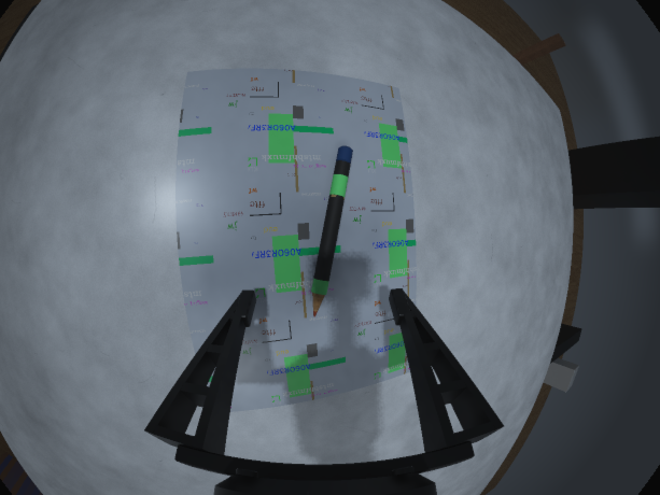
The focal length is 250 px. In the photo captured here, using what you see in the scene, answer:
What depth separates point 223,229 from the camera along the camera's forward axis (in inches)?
4.76

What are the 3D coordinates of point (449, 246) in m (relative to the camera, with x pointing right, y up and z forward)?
(0.097, 0.001, 0.185)

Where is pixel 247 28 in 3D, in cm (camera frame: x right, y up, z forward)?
(-6.0, 16.1, 12.4)

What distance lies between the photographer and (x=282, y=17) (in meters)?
0.13

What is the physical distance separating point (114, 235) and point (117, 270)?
21 mm

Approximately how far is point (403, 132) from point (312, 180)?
76 millimetres

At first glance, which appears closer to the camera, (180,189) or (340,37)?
(180,189)

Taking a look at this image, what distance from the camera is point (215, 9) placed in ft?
0.37

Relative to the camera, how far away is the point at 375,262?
15.0 cm

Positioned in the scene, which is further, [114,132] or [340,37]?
[340,37]

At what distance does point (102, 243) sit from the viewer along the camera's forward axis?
0.10 m

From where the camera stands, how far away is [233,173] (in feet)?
0.40

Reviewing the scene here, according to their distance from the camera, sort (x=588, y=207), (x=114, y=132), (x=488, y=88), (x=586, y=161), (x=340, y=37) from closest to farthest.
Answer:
(x=114, y=132) → (x=340, y=37) → (x=488, y=88) → (x=586, y=161) → (x=588, y=207)

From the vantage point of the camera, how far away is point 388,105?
0.490ft

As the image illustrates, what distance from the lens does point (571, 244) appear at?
0.30m

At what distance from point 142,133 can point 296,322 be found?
15.0 cm

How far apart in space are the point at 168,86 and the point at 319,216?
5.24 inches
